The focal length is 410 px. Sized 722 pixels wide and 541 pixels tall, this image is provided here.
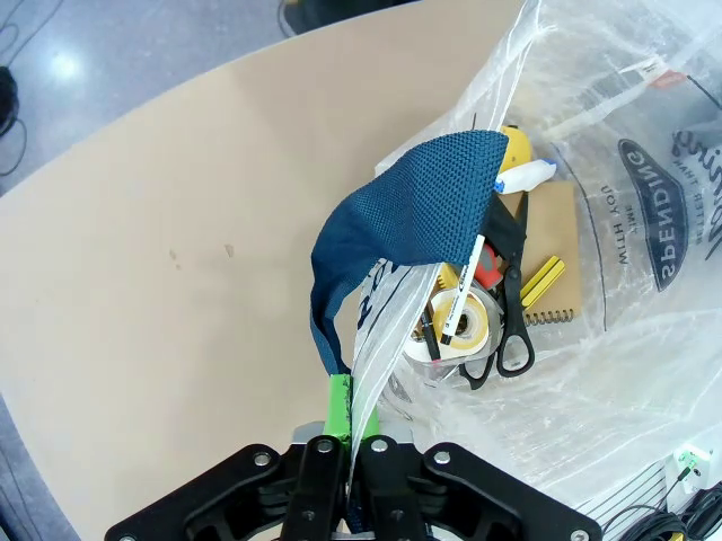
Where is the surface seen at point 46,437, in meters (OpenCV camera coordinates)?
(-0.396, 0.179, 0.366)

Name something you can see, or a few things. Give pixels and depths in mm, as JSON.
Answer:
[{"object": "navy strap", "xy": [417, 215], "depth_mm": 106}]

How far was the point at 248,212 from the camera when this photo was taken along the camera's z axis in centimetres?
38.8

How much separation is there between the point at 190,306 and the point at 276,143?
187 mm

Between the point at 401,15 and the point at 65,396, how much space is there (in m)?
0.587

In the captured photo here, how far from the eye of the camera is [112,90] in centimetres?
110.7

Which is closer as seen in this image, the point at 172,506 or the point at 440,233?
the point at 172,506

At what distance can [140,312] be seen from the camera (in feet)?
1.245

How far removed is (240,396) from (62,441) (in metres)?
0.251

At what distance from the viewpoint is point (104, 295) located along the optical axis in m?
0.375

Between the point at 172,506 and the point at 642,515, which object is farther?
the point at 642,515

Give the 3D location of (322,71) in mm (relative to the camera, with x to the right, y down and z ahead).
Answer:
(-50, -236, 389)

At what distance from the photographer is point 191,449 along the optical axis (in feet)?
1.267

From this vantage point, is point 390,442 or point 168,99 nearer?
point 390,442

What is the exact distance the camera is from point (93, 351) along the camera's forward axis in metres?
0.374

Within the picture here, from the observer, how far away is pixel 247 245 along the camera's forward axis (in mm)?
389

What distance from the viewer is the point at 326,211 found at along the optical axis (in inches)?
15.51

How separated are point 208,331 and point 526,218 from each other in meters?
0.311
